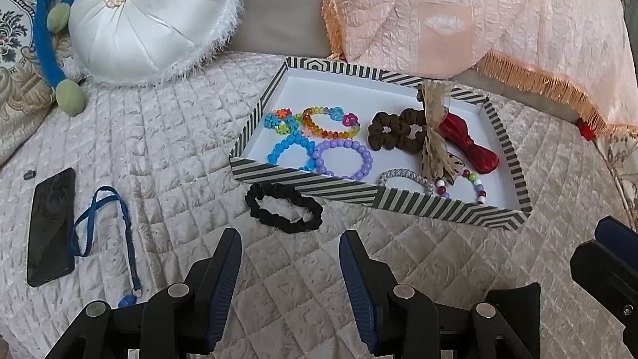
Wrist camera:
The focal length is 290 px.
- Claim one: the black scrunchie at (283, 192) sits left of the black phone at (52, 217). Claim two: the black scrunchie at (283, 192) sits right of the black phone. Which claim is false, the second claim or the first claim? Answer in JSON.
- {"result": "the first claim"}
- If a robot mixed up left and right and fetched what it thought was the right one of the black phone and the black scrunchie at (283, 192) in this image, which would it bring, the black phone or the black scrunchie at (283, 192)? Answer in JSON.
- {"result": "the black phone"}
